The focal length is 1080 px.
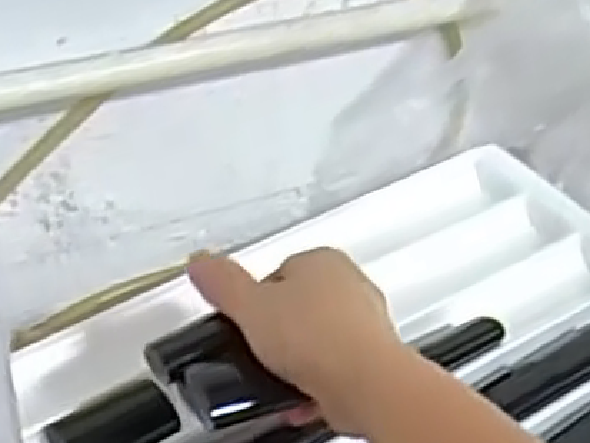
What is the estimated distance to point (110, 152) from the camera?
0.62 m

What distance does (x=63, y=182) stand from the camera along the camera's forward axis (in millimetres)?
606

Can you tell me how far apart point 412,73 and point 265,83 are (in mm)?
92

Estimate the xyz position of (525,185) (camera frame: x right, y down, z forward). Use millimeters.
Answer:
(150, -24, 715)

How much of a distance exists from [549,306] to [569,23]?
172 millimetres

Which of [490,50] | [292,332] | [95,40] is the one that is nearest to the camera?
[292,332]

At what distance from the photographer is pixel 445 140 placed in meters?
0.73

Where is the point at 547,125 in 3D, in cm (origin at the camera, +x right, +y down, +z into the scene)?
(16.7, -6.3, 72.3)

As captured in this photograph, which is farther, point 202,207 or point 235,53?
point 202,207

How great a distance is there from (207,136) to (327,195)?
3.79 inches

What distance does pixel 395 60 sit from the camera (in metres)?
0.67

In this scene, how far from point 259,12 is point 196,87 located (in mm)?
57

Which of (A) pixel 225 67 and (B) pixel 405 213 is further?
(B) pixel 405 213

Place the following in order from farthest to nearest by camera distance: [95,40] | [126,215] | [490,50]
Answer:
[490,50] → [126,215] → [95,40]

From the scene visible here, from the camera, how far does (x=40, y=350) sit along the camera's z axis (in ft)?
1.88

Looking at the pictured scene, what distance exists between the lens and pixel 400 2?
0.65 m

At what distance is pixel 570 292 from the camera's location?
662mm

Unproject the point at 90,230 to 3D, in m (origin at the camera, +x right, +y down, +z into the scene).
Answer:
(-0.119, 0.005, 0.627)

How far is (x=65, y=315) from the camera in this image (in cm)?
63.4

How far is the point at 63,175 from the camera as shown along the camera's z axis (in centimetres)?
60.5

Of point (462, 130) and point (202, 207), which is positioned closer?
point (202, 207)

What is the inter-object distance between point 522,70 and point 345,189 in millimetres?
136

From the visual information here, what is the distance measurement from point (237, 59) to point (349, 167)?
13.6 cm
